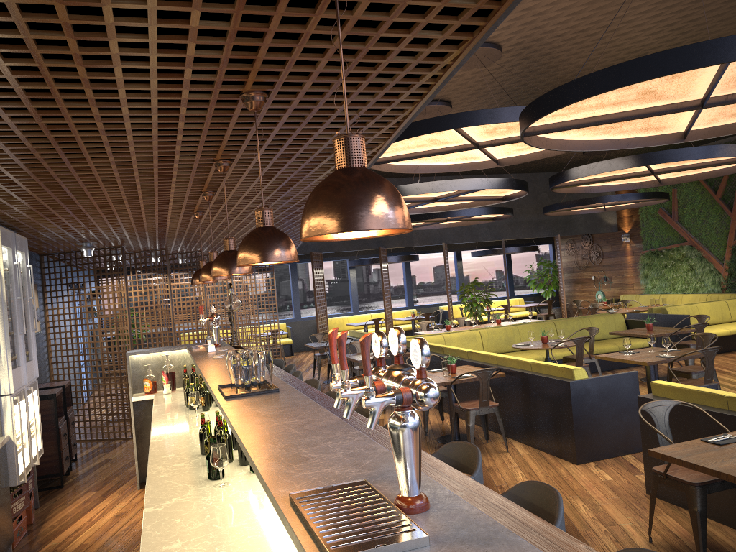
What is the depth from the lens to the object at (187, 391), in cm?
567.9
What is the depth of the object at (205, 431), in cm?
420.9
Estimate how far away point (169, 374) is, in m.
6.66
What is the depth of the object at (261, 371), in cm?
331.7
